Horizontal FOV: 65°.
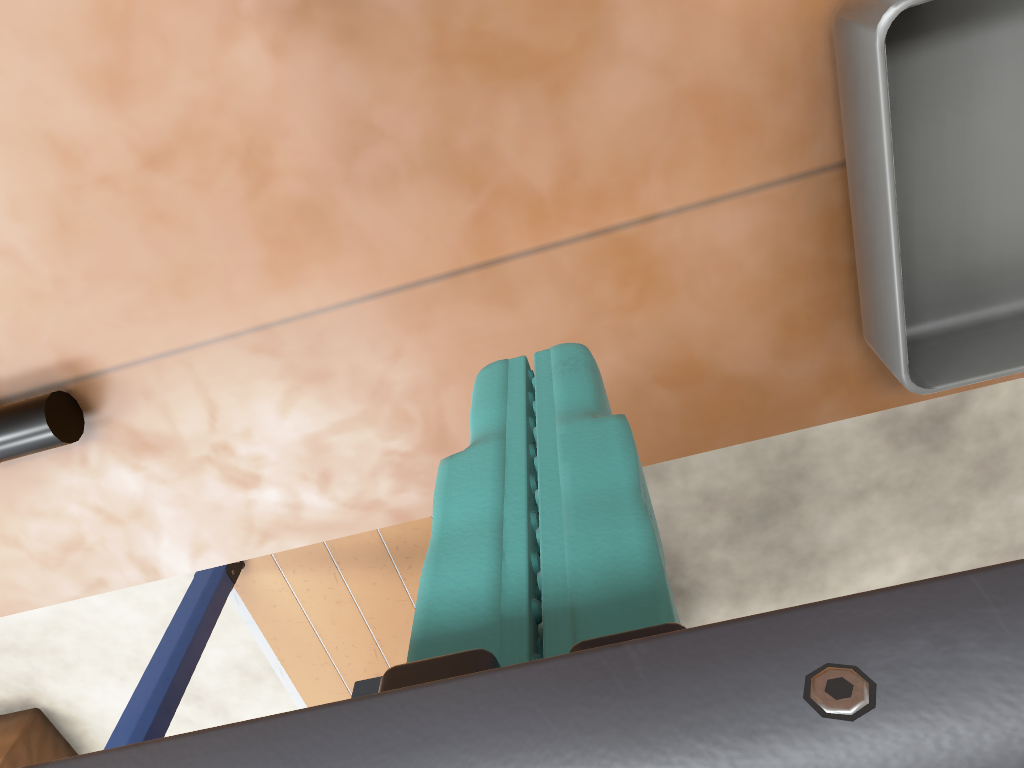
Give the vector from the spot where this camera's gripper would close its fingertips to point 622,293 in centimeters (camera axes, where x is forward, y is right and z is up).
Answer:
(15.2, 3.6, 3.7)

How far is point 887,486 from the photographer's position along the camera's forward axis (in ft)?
4.401

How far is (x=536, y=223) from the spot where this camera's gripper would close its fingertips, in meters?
0.152

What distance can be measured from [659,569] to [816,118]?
0.232 metres

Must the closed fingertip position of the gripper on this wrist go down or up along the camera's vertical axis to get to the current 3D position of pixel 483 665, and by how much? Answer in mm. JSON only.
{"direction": "down", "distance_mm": 26}

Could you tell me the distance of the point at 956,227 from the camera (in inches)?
11.31

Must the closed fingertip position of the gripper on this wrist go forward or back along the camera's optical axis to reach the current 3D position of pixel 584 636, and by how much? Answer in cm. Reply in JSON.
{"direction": "back", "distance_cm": 7.0}

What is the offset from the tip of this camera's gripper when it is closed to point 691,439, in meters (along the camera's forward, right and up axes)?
(0.183, 0.069, -0.021)

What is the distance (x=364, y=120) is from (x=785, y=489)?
121.7 cm

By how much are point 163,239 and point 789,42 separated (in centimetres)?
23.0

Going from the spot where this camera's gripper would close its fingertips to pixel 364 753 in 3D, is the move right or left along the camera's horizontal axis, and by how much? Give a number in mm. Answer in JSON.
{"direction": "left", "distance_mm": 18}

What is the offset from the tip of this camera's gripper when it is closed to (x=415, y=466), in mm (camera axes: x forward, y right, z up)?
(191, -47, -33)

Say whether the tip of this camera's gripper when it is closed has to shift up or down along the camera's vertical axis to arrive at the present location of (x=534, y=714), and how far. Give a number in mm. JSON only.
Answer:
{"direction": "down", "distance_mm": 23}

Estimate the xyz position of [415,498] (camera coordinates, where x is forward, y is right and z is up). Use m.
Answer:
(0.352, -0.042, -0.050)

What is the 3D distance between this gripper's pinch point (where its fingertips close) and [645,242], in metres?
0.158

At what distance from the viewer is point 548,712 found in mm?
61

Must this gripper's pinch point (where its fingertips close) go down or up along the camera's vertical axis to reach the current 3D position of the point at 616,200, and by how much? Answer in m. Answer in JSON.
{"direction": "up", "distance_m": 0.068}

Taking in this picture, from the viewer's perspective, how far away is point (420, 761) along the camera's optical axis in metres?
0.060

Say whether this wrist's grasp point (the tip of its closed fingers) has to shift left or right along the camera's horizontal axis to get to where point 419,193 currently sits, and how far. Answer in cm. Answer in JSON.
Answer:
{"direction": "left", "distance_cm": 3.9}

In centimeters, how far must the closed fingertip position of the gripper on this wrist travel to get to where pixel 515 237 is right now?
15.3
